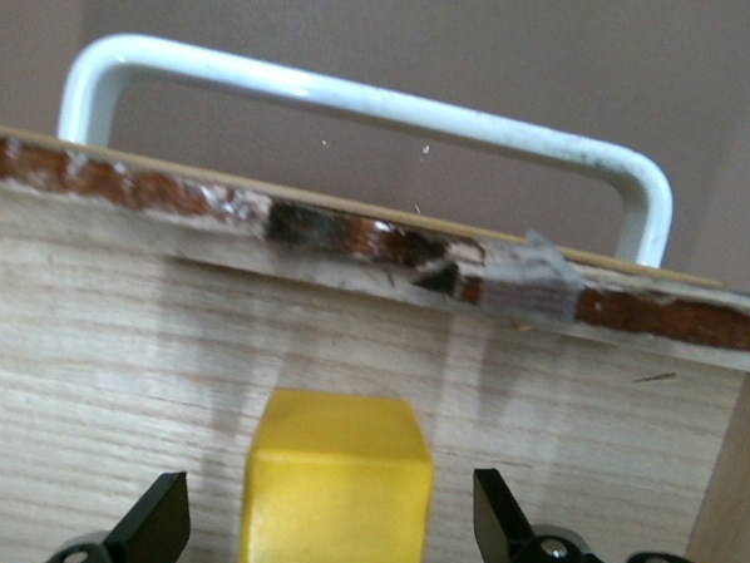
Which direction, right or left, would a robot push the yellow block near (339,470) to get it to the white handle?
left
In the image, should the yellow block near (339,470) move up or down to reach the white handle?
up
